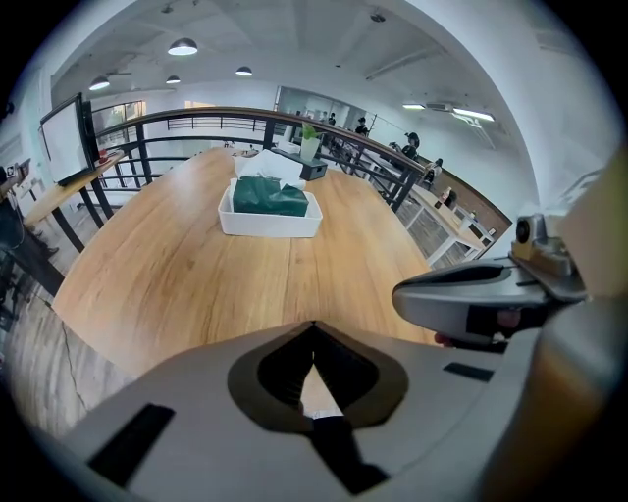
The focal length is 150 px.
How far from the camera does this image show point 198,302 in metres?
0.189

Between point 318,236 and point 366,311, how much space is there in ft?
0.669

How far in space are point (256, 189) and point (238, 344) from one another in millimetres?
273

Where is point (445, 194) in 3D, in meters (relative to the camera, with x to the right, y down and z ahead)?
(1.272, -0.527, 1.086)

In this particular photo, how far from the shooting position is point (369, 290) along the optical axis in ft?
0.968

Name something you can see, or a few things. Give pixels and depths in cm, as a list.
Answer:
- holder [270, 218]: 28.6 cm

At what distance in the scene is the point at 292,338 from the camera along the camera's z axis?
0.079 meters

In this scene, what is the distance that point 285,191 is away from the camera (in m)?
0.295

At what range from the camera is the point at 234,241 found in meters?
0.285

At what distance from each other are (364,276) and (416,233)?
274.1 cm

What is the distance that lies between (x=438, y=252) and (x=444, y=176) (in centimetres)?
452.2

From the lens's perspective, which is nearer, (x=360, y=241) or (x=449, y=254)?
(x=360, y=241)

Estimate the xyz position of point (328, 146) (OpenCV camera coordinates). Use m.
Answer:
(0.552, -3.774, 4.755)

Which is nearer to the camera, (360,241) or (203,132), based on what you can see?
(360,241)

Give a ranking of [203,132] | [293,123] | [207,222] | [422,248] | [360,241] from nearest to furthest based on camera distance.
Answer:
[207,222] → [360,241] → [293,123] → [422,248] → [203,132]

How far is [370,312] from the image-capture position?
26.1 cm

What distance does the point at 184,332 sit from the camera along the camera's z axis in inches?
6.05

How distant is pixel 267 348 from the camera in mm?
65
